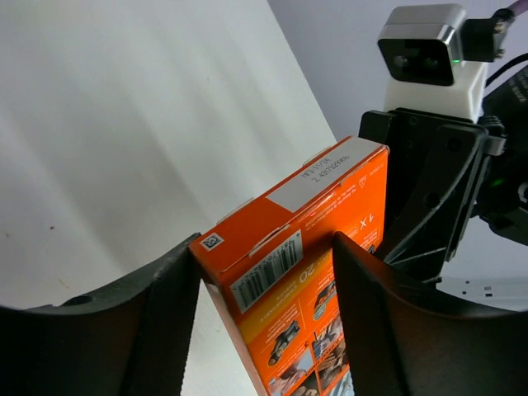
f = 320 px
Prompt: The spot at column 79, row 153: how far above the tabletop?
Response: Relative to the tabletop, the height of the spot at column 79, row 153 is 0.0 cm.

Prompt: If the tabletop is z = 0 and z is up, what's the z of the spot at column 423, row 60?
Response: The spot at column 423, row 60 is 27.3 cm above the tabletop.

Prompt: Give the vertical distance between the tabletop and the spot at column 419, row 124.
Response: The spot at column 419, row 124 is 25.8 cm above the tabletop.

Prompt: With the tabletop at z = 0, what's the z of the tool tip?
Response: The fingertips are 20.2 cm off the tabletop.

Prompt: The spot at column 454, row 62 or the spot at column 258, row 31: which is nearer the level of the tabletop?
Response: The one that's lower is the spot at column 258, row 31.

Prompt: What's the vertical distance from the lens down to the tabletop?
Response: The lens's height over the tabletop is 30.2 cm.

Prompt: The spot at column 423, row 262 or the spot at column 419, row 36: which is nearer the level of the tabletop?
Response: Of the spot at column 423, row 262 and the spot at column 419, row 36, the spot at column 423, row 262 is lower.

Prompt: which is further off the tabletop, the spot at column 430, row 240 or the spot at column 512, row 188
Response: Of the spot at column 430, row 240 and the spot at column 512, row 188, the spot at column 512, row 188 is higher.

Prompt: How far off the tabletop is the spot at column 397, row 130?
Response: Measured up from the tabletop, the spot at column 397, row 130 is at 24.3 cm.

